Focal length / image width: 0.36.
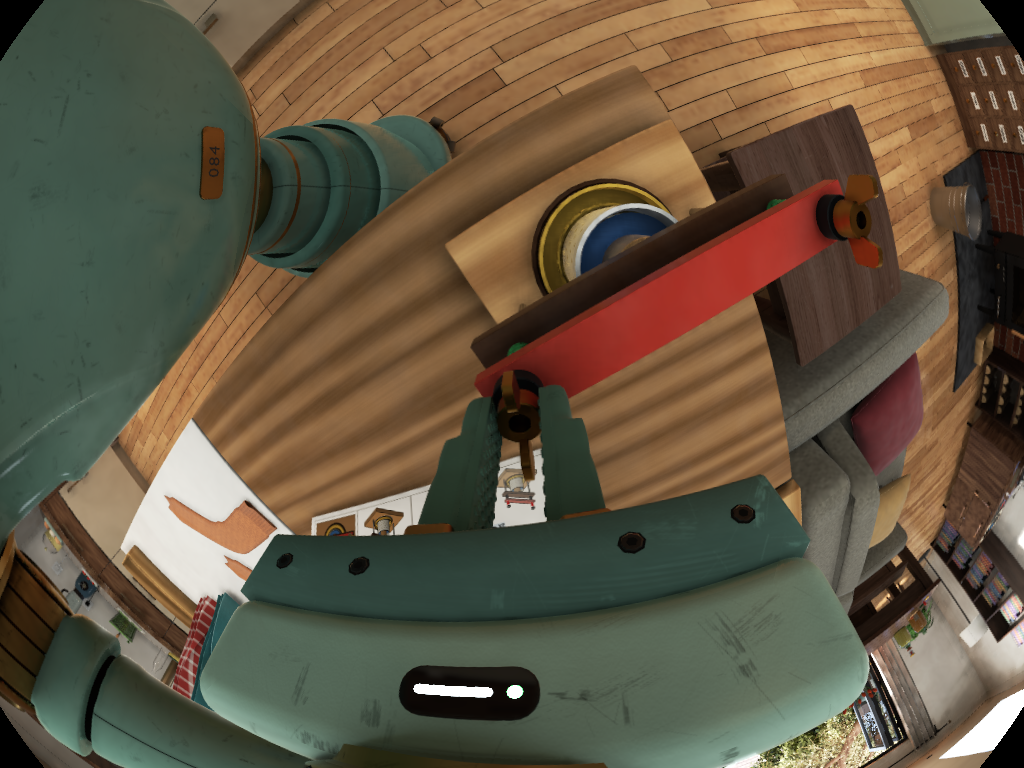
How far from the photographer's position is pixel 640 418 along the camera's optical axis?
0.419 metres

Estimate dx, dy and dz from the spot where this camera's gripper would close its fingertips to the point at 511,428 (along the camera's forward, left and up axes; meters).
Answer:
(-0.005, 0.003, -0.006)

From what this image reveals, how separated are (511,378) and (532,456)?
1.51 inches

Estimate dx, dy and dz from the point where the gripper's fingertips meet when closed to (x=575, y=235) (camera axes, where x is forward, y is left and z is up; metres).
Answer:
(0.101, -0.044, 0.122)

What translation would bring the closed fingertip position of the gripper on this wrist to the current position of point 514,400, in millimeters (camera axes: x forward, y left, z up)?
(-25, 2, 6)

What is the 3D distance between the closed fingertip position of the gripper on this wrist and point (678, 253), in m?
0.133

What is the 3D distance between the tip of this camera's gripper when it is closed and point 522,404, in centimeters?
1.2

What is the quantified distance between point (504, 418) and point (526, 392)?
0.049 feet

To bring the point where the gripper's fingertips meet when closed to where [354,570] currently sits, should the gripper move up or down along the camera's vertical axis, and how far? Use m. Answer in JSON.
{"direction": "down", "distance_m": 0.024}

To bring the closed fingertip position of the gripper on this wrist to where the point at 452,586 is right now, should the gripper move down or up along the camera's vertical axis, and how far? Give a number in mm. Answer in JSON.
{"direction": "down", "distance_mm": 22}

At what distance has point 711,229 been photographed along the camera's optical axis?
0.180 meters

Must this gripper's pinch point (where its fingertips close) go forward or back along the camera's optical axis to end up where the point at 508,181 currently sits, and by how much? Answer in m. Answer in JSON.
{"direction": "forward", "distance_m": 0.165}

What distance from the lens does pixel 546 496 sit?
0.290 feet

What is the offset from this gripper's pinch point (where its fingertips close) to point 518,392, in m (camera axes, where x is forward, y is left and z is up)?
(-0.010, 0.001, 0.009)

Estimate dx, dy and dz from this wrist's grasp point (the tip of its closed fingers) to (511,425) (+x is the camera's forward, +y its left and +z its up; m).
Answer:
(-0.003, 0.003, -0.005)

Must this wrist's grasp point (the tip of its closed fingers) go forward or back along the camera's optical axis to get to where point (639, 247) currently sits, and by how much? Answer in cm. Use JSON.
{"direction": "forward", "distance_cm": 3.7}

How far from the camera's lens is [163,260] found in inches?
6.36

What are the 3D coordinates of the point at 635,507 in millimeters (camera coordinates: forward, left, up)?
(61, -22, -22)

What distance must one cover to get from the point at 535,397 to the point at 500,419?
18mm

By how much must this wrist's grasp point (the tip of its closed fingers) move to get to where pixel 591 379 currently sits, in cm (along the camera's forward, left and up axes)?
(1.4, -3.4, 1.4)
